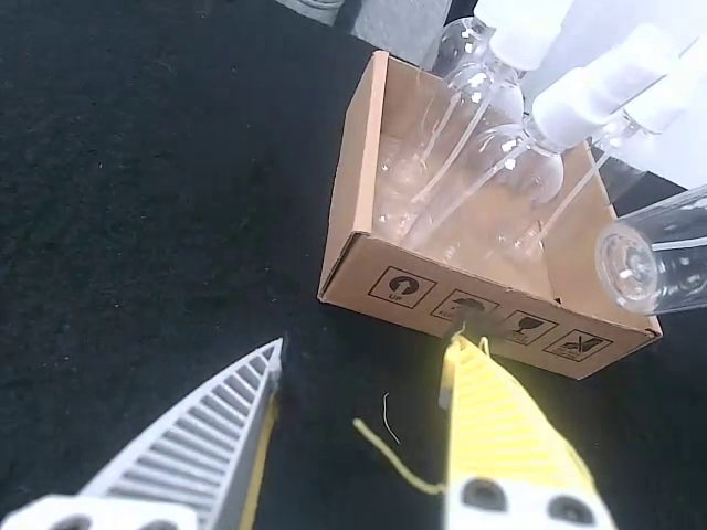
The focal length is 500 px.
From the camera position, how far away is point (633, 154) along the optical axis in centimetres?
24.9

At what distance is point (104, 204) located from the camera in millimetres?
223

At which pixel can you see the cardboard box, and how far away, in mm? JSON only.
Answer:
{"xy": [487, 315], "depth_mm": 225}

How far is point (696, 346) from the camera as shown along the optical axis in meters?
0.32

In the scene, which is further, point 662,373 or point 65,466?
point 662,373

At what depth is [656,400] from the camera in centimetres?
28.0

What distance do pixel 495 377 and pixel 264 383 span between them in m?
0.05

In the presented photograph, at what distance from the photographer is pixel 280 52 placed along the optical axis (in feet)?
1.13

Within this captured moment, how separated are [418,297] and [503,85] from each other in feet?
0.32

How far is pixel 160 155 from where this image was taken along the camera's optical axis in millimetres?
252

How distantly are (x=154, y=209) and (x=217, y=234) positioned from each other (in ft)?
0.10

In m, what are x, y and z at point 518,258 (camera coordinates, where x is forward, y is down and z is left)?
(0.305, 0.000, -0.107)

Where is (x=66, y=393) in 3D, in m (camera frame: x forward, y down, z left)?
(0.174, 0.046, 0.095)

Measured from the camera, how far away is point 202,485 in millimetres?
81

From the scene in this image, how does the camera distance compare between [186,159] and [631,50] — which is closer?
[631,50]

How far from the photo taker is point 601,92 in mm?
162

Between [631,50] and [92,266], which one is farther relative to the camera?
[92,266]

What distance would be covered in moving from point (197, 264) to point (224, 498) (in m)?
0.15
